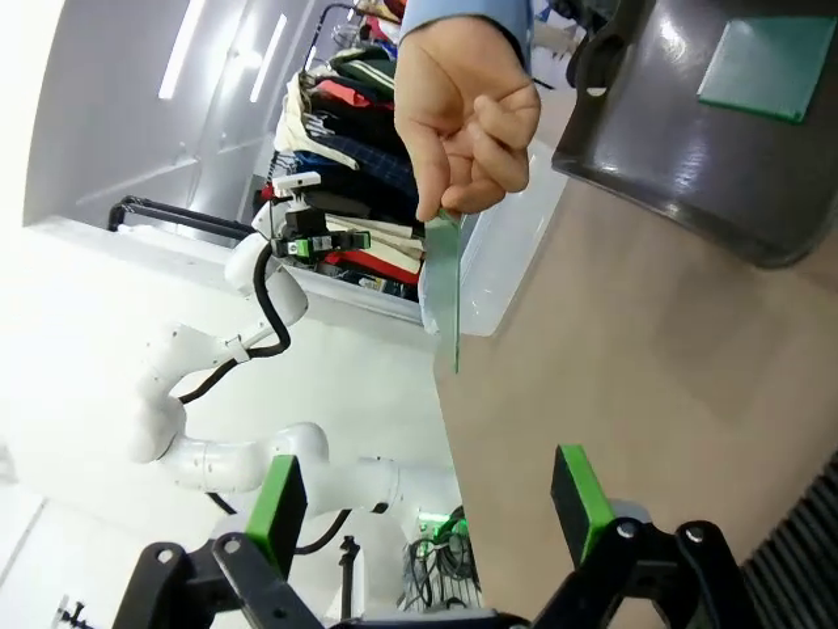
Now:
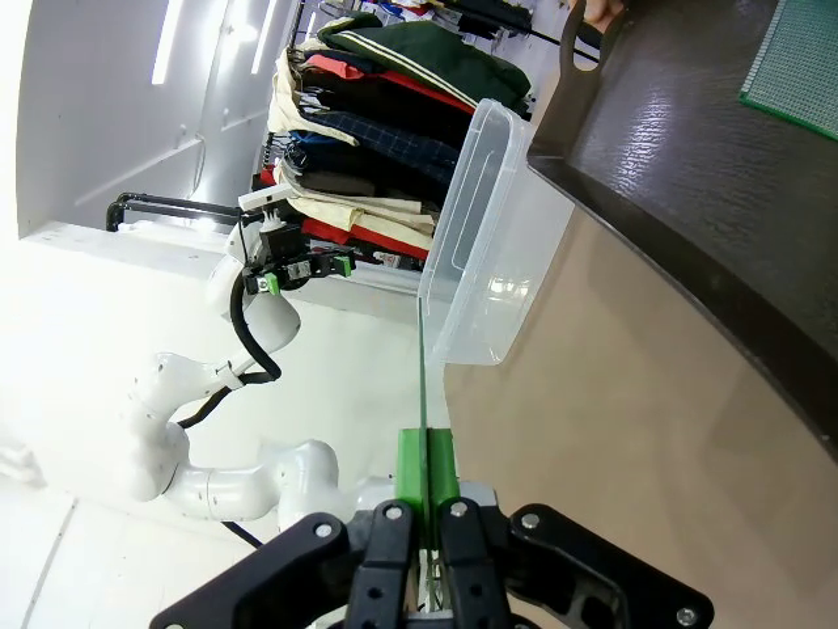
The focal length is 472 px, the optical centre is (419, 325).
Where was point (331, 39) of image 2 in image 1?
[342, 68]
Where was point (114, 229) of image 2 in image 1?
[114, 230]
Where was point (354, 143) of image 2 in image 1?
[354, 167]
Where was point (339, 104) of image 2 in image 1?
[344, 129]
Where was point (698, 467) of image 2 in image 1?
[661, 356]
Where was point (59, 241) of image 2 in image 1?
[61, 234]
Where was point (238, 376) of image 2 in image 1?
[246, 350]
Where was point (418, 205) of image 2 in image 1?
[409, 230]
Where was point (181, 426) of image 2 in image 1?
[181, 401]
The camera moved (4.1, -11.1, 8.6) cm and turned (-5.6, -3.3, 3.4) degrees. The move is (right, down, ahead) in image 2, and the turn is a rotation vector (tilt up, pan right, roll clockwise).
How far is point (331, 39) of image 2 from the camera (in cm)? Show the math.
Match in image 1: (342, 68)
Lens distortion: too large to triangulate
Estimated depth ≈ 142.3 cm
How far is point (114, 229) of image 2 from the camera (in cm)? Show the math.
Match in image 1: (114, 230)
Lens distortion: too large to triangulate
Estimated depth ≈ 185.7 cm
